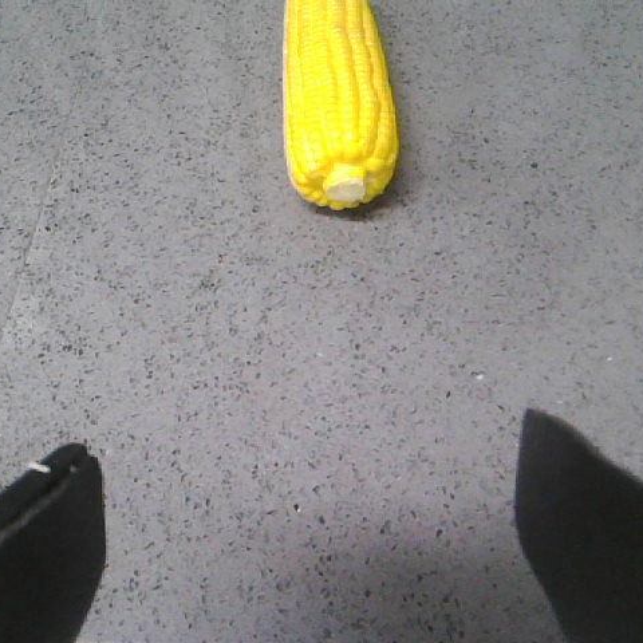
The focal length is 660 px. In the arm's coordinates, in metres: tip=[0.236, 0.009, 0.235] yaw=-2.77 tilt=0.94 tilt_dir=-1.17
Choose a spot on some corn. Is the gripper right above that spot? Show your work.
Corn: pixel (339, 98)
Where the gripper would land: (337, 609)
Offset right in the image ~ 0.011 m
Offset up in the image ~ 0.196 m
Image right, in the arm's axes = (cos(yaw), sin(yaw)) = (cos(-2.77), sin(-2.77)) = (-0.932, -0.363)
Image up, in the arm's axes = (-sin(yaw), cos(yaw)) = (0.363, -0.932)
Move = offset right * image right + offset up * image up = 0.011 * (-0.932, -0.363) + 0.196 * (0.363, -0.932) = (0.061, -0.187) m
Goal = tip + move = (0.236, 0.009) + (0.061, -0.187) = (0.297, -0.178) m
Length of the move = sqrt(0.061**2 + (-0.187)**2) = 0.197 m
Lined up (within 0.02 m)? 0.197 >= 0.02, so no
